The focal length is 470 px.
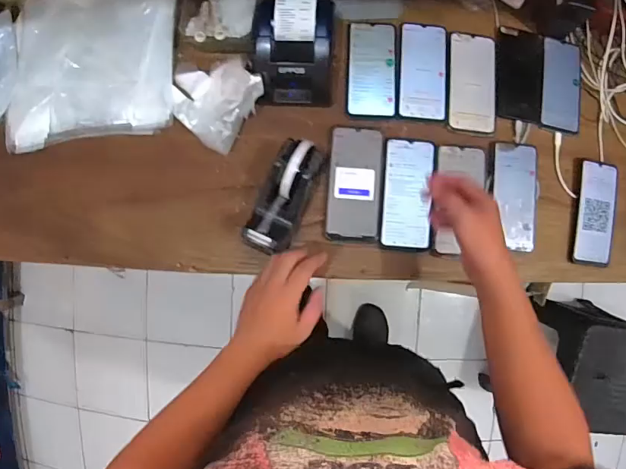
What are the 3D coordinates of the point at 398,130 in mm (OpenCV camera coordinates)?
(127, -155, 680)

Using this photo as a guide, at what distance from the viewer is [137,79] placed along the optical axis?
68.1 centimetres

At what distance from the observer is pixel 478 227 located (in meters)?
0.492

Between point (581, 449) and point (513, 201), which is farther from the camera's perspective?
point (513, 201)

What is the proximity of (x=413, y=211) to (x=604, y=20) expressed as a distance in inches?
19.34

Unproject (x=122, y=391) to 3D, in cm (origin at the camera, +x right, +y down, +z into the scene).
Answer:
(-69.5, 56.1, 152.8)

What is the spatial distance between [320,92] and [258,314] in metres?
0.343

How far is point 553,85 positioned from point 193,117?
1.907 ft

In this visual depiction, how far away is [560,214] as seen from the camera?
0.668 meters

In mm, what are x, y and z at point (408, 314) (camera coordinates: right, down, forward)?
(305, 257, 1466)

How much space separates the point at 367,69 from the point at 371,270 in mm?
304

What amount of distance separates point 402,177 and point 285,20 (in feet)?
0.939

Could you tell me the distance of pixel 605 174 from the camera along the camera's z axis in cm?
65.8

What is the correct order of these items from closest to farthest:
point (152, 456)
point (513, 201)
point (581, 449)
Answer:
point (581, 449)
point (152, 456)
point (513, 201)

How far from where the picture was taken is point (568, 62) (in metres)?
0.665

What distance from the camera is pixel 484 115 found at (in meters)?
0.676

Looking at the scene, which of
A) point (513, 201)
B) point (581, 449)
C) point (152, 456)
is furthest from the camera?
point (513, 201)

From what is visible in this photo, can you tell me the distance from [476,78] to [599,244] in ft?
1.102

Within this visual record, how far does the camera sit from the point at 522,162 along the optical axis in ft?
2.179

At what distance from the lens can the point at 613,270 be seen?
66.2 cm

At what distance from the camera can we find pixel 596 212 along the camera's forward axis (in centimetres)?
65.7

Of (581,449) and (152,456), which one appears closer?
(581,449)
